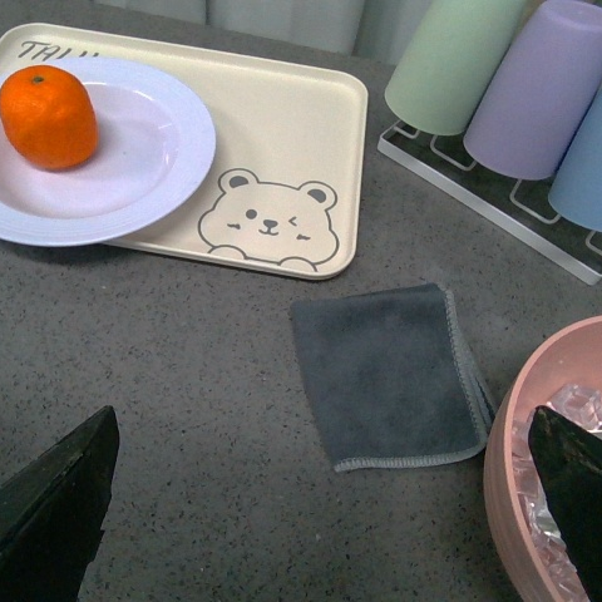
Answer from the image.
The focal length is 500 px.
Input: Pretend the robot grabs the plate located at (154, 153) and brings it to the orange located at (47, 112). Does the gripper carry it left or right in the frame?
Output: left
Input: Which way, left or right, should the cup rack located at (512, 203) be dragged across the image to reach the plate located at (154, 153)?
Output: left
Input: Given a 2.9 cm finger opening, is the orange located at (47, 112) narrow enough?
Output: no
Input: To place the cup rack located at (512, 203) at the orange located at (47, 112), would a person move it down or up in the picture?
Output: up
